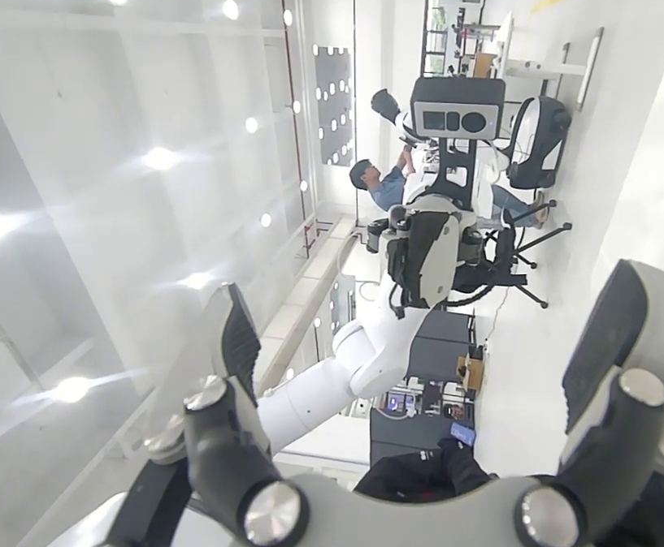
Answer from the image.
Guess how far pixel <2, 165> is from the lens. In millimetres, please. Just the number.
3517
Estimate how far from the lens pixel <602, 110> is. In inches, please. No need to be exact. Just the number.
71
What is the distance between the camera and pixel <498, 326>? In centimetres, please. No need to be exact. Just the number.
402
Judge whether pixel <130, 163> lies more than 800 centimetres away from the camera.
nope
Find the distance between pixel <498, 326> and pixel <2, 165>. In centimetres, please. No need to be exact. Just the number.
476
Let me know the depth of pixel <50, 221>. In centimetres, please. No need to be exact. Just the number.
380
